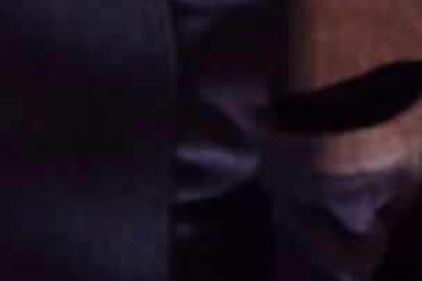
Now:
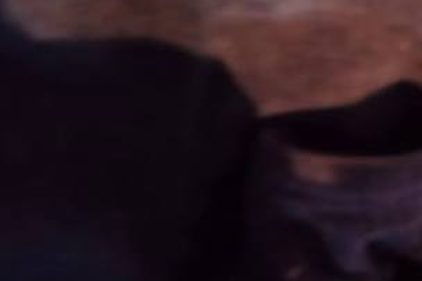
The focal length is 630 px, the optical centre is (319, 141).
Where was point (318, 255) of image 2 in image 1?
moved
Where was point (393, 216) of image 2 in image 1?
moved
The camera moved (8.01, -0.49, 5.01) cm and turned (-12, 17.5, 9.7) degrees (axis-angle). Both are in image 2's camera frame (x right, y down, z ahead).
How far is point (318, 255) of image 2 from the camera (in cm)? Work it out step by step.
Match in image 1: it moved, so can't triangulate
Depth by eye ≈ 9.3 cm
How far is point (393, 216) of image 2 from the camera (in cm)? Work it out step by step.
Match in image 1: it moved, so can't triangulate
Depth by eye ≈ 9.4 cm
